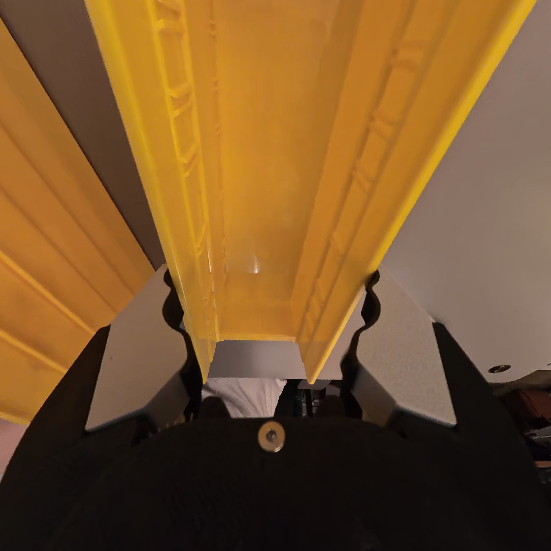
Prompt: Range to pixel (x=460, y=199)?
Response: Approximately 19.9 cm

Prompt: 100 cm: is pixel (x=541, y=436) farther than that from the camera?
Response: Yes

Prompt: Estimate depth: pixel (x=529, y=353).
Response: Approximately 39.5 cm

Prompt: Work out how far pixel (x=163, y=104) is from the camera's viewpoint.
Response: Approximately 8.2 cm

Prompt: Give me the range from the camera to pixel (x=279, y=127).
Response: Approximately 16.0 cm

